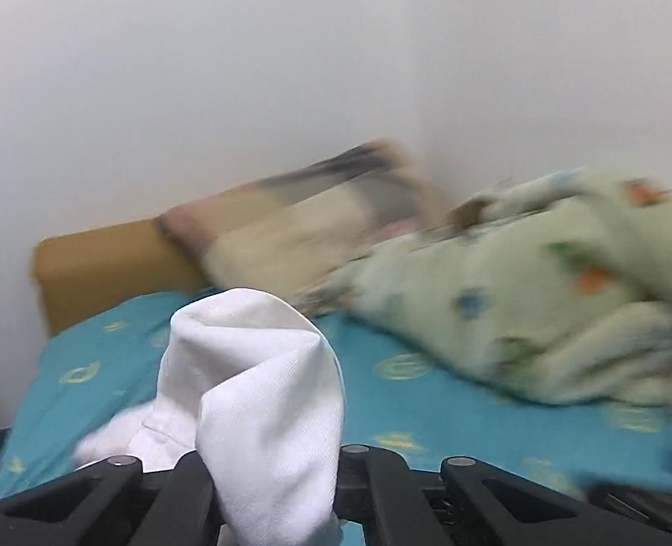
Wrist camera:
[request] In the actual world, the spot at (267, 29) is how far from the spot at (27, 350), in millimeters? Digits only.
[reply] 1079
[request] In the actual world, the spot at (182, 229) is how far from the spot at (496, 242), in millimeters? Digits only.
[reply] 664
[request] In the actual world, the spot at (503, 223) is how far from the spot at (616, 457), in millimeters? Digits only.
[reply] 374
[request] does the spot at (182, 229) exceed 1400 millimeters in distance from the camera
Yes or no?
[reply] No.
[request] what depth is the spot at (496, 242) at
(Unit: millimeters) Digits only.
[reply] 655
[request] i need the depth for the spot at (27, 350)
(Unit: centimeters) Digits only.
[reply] 109
